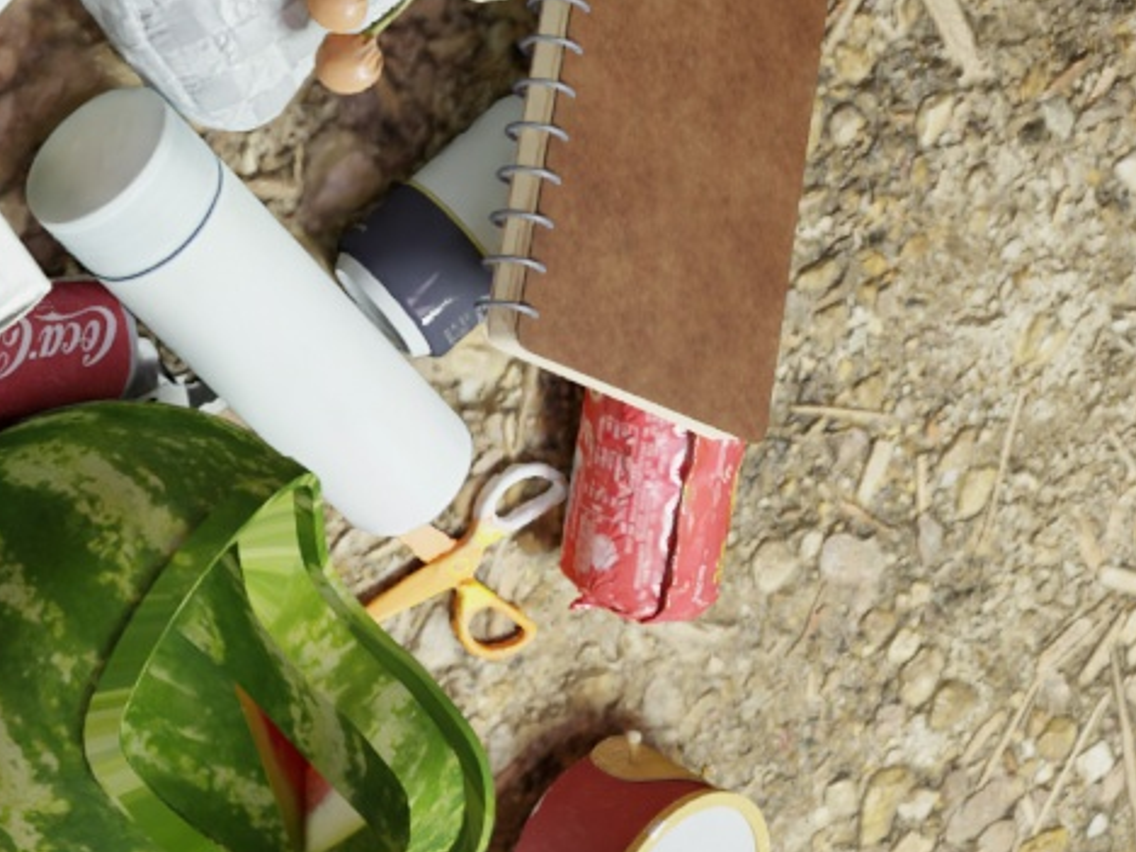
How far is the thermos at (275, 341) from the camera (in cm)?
88.2
